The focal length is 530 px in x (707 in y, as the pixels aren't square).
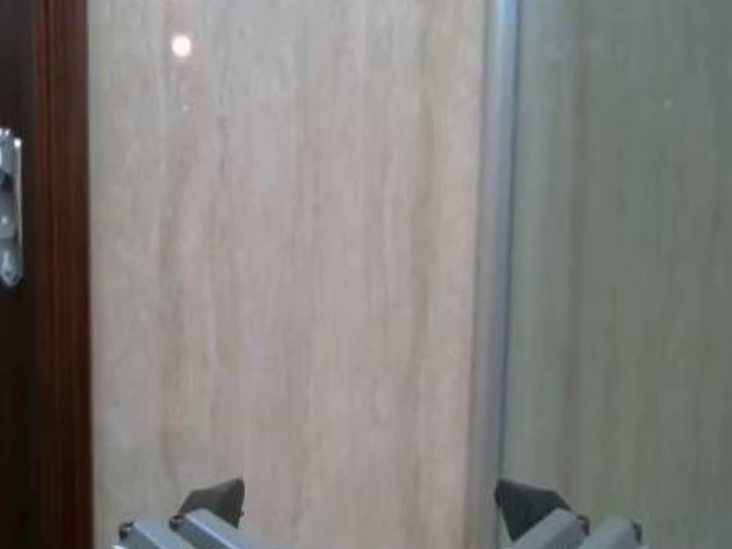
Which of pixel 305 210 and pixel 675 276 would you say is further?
pixel 675 276

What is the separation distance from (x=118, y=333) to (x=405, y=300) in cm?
35.9

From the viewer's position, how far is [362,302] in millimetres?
693

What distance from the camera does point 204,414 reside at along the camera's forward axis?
2.097 ft

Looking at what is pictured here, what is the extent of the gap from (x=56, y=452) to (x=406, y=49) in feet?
1.848

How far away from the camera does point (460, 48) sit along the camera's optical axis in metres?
0.724

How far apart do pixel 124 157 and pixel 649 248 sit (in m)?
0.740

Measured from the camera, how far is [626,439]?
0.818 m

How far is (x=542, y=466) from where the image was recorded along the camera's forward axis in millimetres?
762

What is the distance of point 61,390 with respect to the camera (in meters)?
0.580

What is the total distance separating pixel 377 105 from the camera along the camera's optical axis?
2.275 ft

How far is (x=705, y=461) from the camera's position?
87.1 cm

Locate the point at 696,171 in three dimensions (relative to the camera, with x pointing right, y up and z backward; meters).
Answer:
(0.510, 0.118, -0.847)

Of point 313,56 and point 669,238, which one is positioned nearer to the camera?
point 313,56

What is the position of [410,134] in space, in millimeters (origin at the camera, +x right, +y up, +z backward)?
(56, 137, -707)

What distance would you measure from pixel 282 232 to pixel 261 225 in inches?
1.06

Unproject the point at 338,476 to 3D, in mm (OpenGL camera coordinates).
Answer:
(-37, -200, -689)

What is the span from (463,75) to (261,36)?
0.879 ft

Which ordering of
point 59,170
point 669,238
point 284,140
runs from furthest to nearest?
point 669,238 → point 284,140 → point 59,170

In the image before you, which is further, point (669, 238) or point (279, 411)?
point (669, 238)

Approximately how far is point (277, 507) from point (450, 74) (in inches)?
19.02

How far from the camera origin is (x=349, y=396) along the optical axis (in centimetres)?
69.1

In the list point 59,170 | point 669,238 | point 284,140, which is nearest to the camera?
point 59,170
